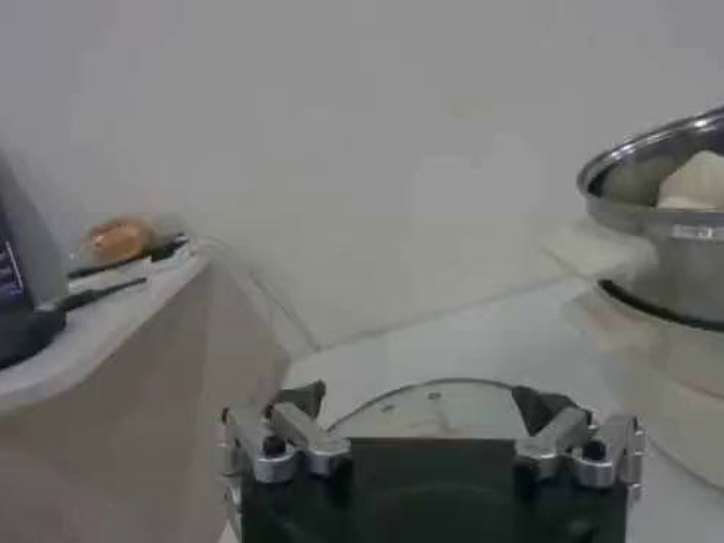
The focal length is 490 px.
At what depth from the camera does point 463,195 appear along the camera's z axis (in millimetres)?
674

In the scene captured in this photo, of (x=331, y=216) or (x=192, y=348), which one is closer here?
(x=331, y=216)

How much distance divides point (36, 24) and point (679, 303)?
81.3 centimetres

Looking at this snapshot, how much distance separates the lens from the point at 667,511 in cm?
33.3

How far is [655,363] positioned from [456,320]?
381 mm

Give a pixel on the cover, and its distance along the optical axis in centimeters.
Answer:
(422, 402), 54.3 centimeters

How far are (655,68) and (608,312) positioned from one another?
0.430 m

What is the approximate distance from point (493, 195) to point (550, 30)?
0.712 ft

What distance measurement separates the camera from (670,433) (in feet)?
1.132

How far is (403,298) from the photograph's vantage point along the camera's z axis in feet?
2.400

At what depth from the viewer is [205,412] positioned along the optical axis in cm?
82.7

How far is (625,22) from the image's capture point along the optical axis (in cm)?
58.0

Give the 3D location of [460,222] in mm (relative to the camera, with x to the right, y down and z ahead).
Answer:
(141, -70, 686)

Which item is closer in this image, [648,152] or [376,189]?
[648,152]

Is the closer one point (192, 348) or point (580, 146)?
point (580, 146)

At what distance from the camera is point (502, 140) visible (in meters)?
0.645

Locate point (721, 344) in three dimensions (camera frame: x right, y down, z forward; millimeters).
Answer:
(211, 43, 267)

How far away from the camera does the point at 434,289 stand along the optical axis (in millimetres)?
722
